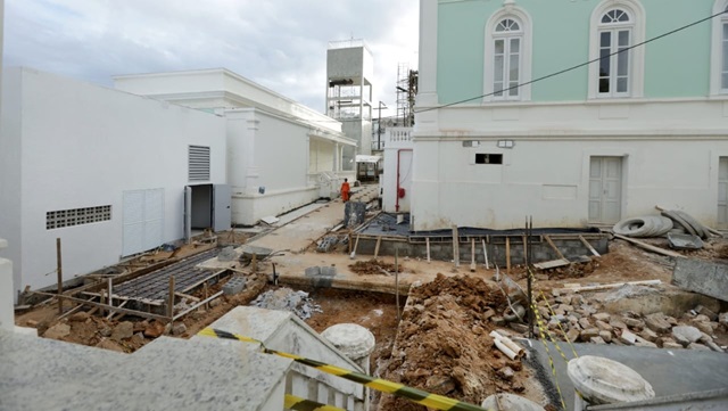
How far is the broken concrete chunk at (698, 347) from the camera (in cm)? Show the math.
Edge pixels: (686, 347), (711, 349)
True size ≈ 34.7 cm
Apparent size = √((711 - 686)² + (349 - 347)²) = 25 px
Focal length ≈ 360 px
Distance = focal length × true size / apparent size = 360 × 34.7 / 25 = 499.7 cm
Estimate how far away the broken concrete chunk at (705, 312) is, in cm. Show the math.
Edge pixels: (695, 308), (717, 318)
True size ≈ 39.8 cm
Apparent size = √((717 - 695)² + (318 - 308)²) = 24 px
Distance = focal length × true size / apparent size = 360 × 39.8 / 24 = 597.0 cm
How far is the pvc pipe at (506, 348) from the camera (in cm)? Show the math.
Edge pixels: (493, 340), (515, 358)
True size ≈ 38.5 cm
Apparent size = √((515 - 493)² + (358 - 340)²) = 28 px
Distance = focal length × true size / apparent size = 360 × 38.5 / 28 = 495.0 cm
